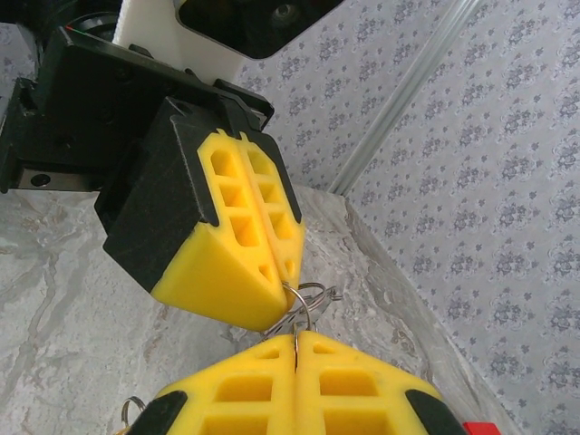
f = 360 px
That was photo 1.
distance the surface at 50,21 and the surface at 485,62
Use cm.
78.4
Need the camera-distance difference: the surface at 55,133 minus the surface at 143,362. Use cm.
-23.3
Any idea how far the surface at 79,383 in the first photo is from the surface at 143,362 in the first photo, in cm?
5.6
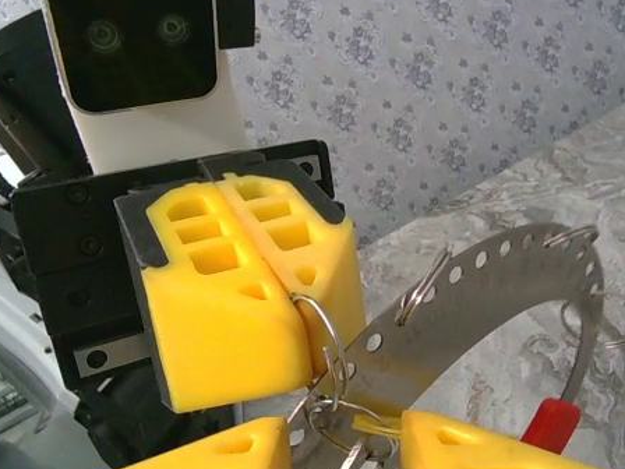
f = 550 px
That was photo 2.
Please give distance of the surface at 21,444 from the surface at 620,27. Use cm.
98.3
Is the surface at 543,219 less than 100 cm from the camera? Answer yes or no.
Yes
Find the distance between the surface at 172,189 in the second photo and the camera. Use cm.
14.6
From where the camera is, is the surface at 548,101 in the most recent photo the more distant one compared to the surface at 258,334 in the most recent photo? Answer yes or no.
Yes
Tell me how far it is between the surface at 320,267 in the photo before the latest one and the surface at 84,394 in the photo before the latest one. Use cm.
40.0
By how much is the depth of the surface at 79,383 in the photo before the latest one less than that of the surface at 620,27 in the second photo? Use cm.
42.7
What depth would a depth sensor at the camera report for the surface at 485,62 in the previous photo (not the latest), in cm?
71.2
